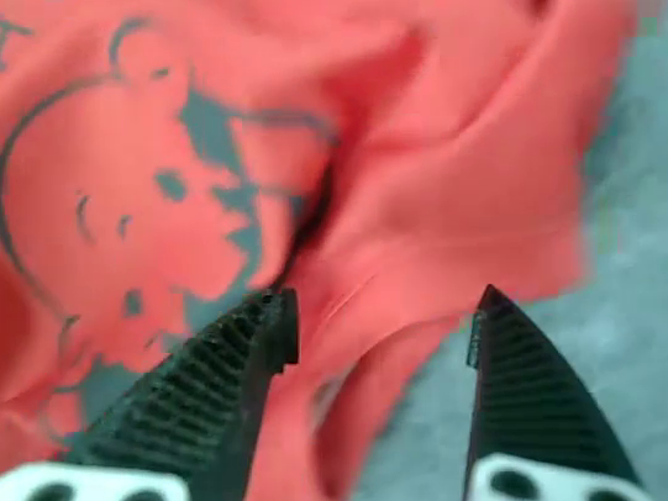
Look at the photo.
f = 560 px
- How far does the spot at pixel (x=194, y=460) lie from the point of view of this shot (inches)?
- 3.3 in.
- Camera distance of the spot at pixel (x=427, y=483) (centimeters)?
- 21.6 cm.
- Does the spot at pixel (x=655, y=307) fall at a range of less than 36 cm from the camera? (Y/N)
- Y.
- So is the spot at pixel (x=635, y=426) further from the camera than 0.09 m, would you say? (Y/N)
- Y.
